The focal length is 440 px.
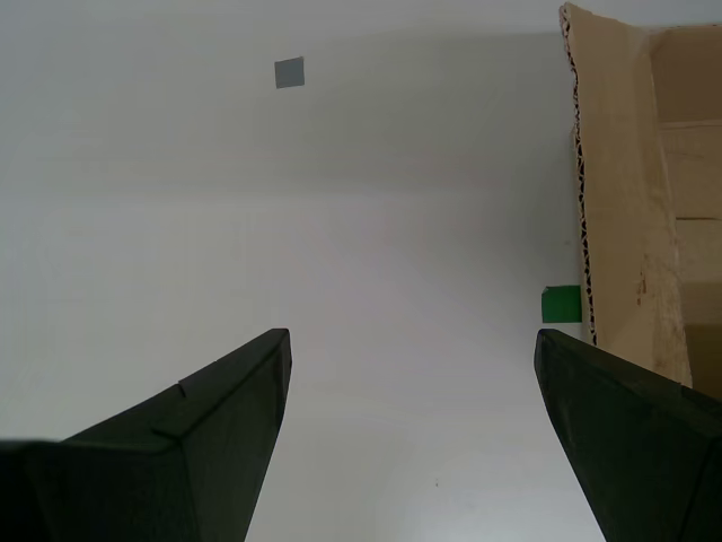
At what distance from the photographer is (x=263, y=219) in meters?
0.342

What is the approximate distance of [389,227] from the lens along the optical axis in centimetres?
32.7

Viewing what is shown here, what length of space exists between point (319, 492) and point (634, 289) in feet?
0.821

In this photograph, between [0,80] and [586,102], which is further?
[0,80]

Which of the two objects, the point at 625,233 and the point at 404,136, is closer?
the point at 625,233

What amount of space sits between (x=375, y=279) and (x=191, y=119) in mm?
203

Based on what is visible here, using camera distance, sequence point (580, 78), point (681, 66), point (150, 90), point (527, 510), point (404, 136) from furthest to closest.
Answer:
point (150, 90) → point (404, 136) → point (527, 510) → point (681, 66) → point (580, 78)

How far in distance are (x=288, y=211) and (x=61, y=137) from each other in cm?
21.6

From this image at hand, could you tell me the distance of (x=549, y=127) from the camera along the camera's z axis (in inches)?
12.53

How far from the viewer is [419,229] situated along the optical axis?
32.4 centimetres

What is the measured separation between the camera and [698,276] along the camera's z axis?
28.6 centimetres

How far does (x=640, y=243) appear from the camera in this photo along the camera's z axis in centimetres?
17.0

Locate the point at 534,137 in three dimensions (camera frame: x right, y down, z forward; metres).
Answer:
(0.119, -0.101, 0.319)

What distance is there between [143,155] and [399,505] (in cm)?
33.6

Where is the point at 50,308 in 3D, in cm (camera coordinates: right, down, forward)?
(-26.1, 2.7, 35.7)

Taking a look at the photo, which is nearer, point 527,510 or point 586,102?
point 586,102

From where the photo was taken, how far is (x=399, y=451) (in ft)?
1.012

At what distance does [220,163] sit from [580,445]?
33.5 cm

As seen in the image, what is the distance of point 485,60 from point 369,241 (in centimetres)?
16.3

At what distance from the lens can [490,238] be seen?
0.316 meters

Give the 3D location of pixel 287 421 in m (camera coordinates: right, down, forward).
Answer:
(-0.061, 0.106, 0.321)

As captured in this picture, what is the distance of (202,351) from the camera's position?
0.336 metres

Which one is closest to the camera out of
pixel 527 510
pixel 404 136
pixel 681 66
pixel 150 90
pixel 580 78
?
pixel 580 78
